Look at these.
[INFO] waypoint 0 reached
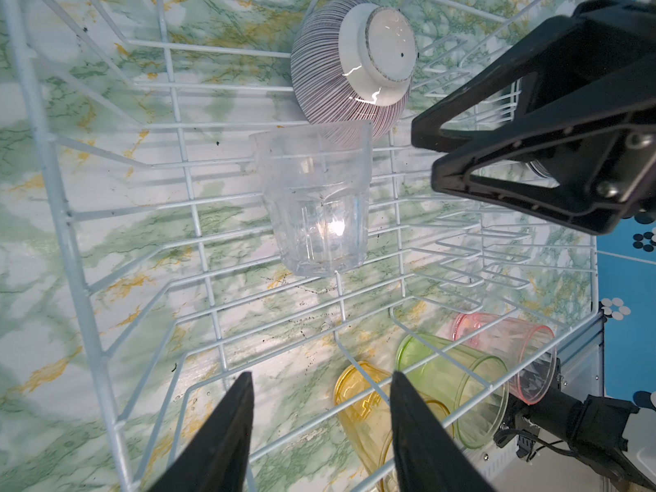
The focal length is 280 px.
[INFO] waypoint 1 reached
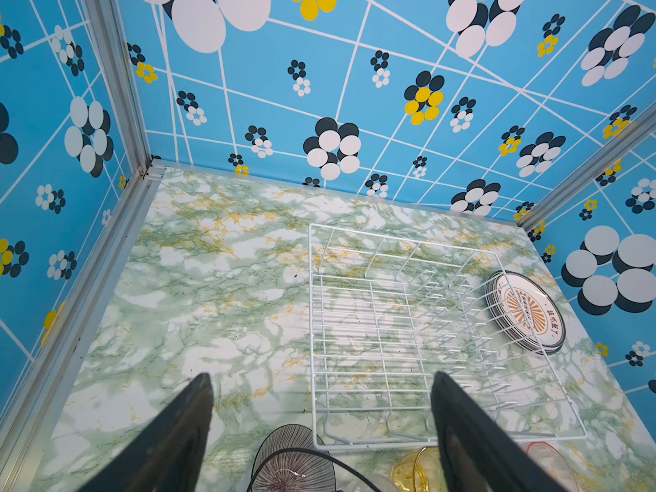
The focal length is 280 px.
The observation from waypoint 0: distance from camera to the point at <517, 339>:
31.9 cm
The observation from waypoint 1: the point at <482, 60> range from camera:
57.1 cm
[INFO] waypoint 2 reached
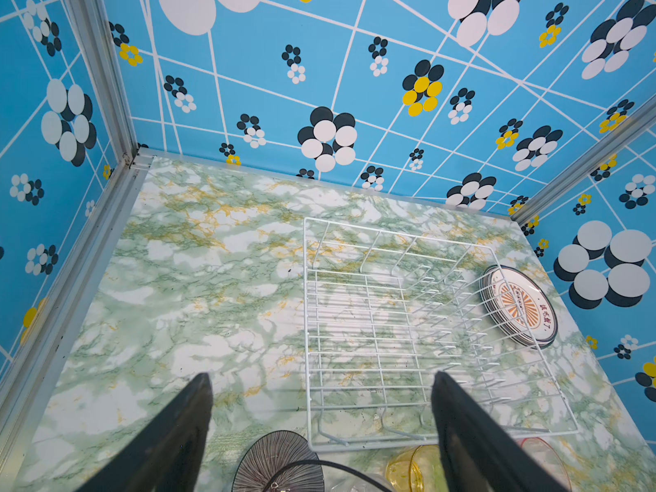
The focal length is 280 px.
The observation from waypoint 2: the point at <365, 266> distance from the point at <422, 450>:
32.5 cm
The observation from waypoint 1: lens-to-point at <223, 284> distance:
53.8 cm
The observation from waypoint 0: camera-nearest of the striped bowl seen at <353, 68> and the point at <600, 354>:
the striped bowl seen at <353, 68>
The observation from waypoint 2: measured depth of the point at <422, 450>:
48.3 cm
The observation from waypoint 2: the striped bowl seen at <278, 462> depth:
38.3 cm
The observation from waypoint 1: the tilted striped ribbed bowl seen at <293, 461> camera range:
40.1 cm
